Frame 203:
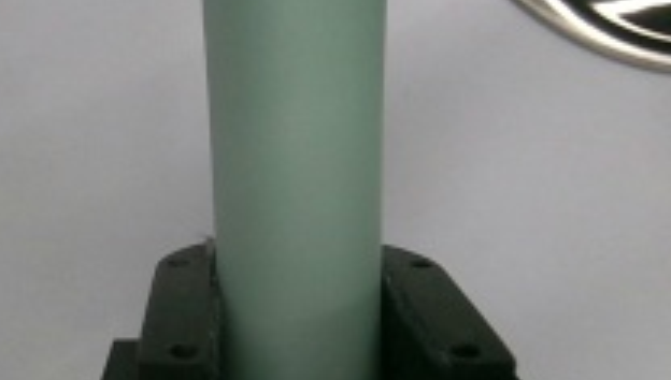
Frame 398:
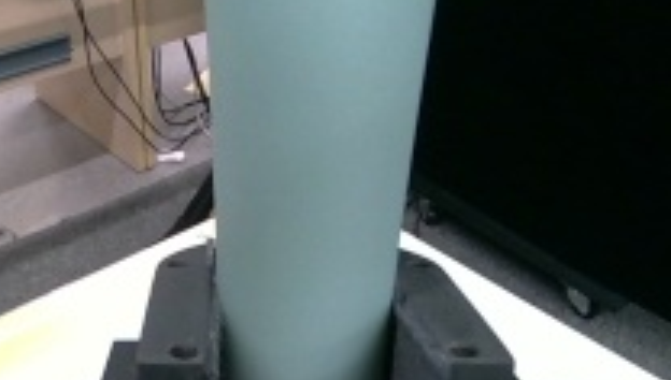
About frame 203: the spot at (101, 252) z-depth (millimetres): 158
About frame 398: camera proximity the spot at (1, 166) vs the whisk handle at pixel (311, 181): whisk handle at pixel (311, 181)
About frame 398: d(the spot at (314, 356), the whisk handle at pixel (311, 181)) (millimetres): 23
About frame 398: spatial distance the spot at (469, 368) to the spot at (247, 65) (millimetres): 41
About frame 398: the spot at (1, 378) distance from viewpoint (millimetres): 450
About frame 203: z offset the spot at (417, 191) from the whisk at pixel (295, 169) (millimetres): 104
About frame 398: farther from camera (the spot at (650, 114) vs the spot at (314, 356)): spot at (650, 114)
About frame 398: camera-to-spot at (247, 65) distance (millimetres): 77
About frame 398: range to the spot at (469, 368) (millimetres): 78
